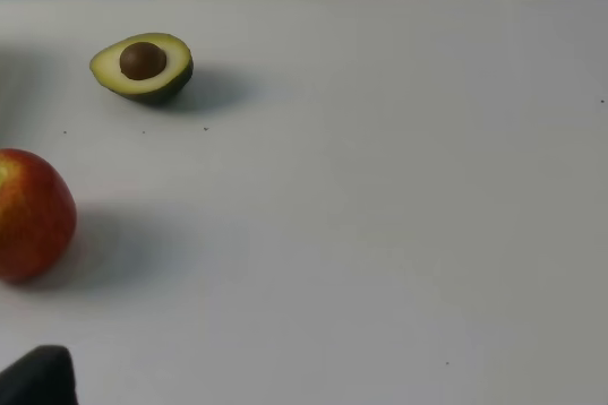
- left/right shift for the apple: left 7.0 in
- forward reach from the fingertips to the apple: 11.3 in
